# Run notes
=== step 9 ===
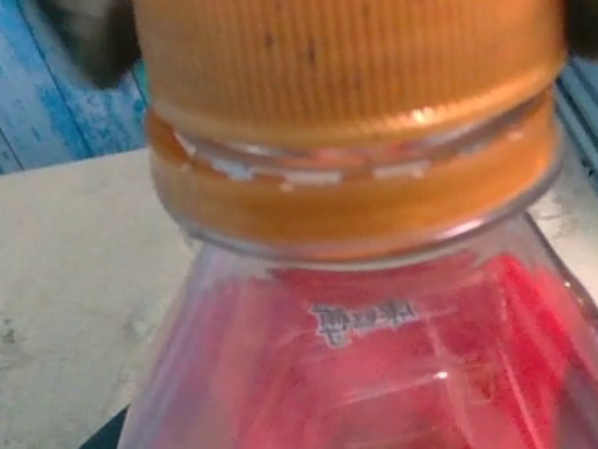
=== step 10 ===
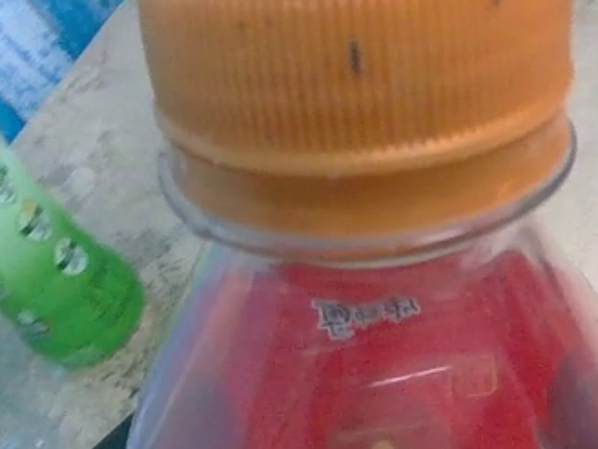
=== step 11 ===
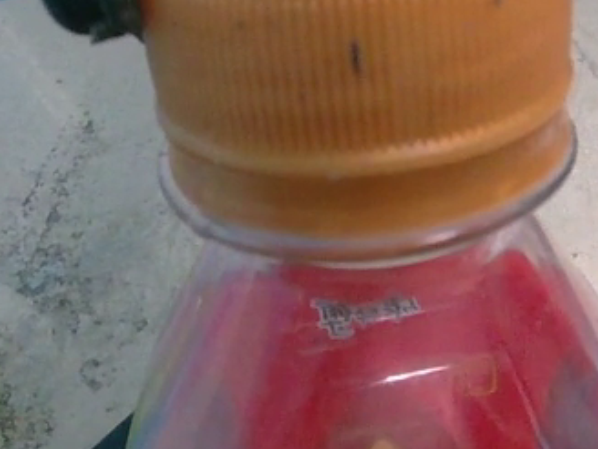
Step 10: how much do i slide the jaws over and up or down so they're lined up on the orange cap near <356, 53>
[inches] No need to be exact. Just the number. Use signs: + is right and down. [+0, -2]
